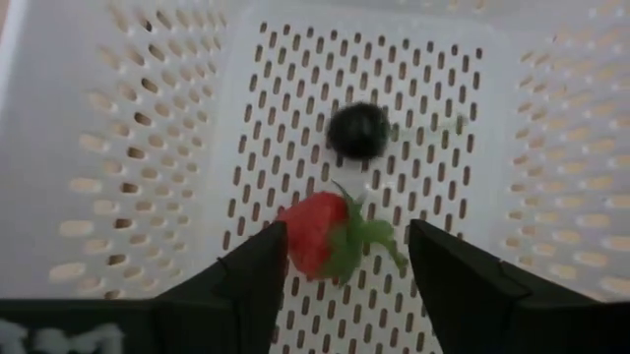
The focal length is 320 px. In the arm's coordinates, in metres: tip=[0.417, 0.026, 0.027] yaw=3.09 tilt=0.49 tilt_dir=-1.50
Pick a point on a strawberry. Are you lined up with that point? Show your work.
Strawberry: at (329, 231)
Spot straight below the gripper: (345, 231)
Gap right in the picture ~ -0.006 m
Gap up in the picture ~ 0.000 m
Picture right, in the arm's axes = (cos(yaw), sin(yaw)) = (cos(3.09), sin(3.09)) = (-0.999, 0.052)
Picture up, in the arm's axes = (-sin(yaw), cos(yaw)) = (-0.052, -0.999)
Move = gap right * picture right + gap up * picture up = -0.006 * (-0.999, 0.052) + 0.000 * (-0.052, -0.999) = (0.006, 0.000) m
Goal = tip + move = (0.417, 0.026) + (0.006, 0.000) = (0.423, 0.026) m
Length of the move = sqrt(0.006**2 + 0.000**2) = 0.006 m
Lined up (within 0.02 m)? 0.006 < 0.02, so yes
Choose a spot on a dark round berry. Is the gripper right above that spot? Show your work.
Dark round berry: at (357, 134)
Spot straight below the gripper: (345, 231)
Gap right in the picture ~ 0.006 m
Gap up in the picture ~ 0.042 m
Picture right, in the arm's axes = (cos(yaw), sin(yaw)) = (cos(3.09), sin(3.09)) = (-0.999, 0.052)
Picture up, in the arm's axes = (-sin(yaw), cos(yaw)) = (-0.052, -0.999)
Move = gap right * picture right + gap up * picture up = 0.006 * (-0.999, 0.052) + 0.042 * (-0.052, -0.999) = (-0.008, -0.042) m
Goal = tip + move = (0.417, 0.026) + (-0.008, -0.042) = (0.409, -0.016) m
Length of the move = sqrt((-0.008)**2 + (-0.042)**2) = 0.043 m
Lined up (within 0.02 m)? 0.043 >= 0.02, so no
